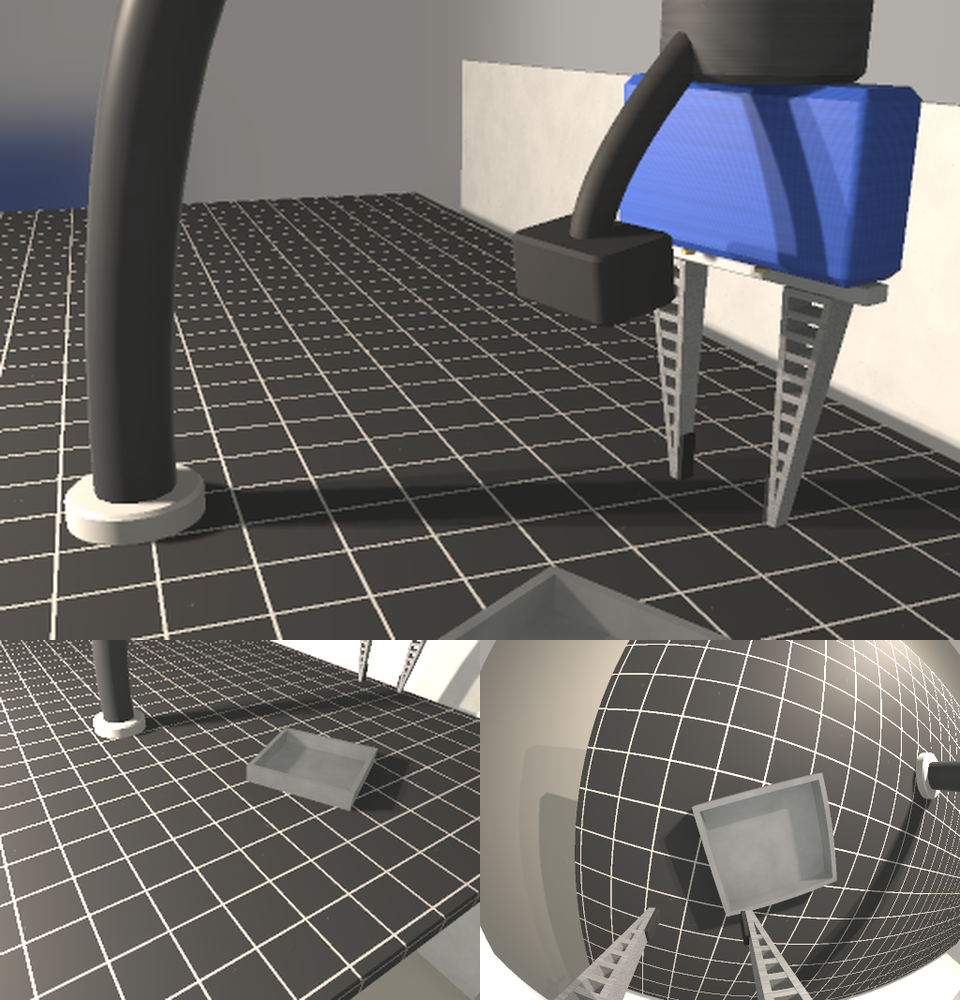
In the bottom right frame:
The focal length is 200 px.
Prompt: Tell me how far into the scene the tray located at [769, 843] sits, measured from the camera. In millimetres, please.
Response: ~237 mm

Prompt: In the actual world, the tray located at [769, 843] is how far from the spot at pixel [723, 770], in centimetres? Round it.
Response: ~10 cm

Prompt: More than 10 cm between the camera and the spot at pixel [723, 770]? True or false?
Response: true

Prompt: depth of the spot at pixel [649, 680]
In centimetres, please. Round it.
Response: ~21 cm

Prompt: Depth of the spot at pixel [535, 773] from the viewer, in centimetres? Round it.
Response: ~98 cm

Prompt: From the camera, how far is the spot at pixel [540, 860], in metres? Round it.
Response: ~1.09 m

